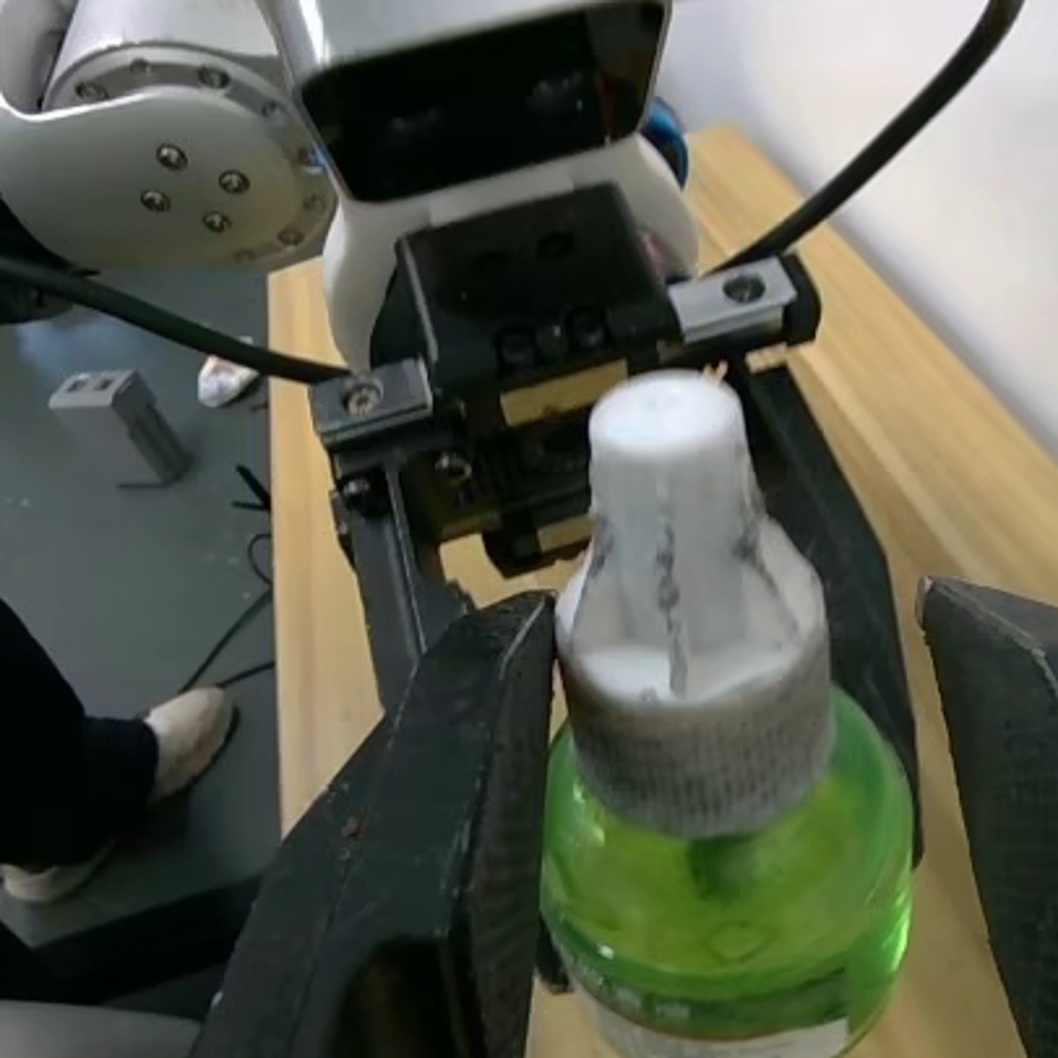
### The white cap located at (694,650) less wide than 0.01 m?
no

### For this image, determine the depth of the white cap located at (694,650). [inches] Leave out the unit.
3.4

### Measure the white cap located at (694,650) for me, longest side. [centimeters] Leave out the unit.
4.3

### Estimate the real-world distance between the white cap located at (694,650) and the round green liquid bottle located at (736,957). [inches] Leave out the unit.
1.4

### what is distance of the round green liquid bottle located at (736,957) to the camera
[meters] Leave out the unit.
0.101

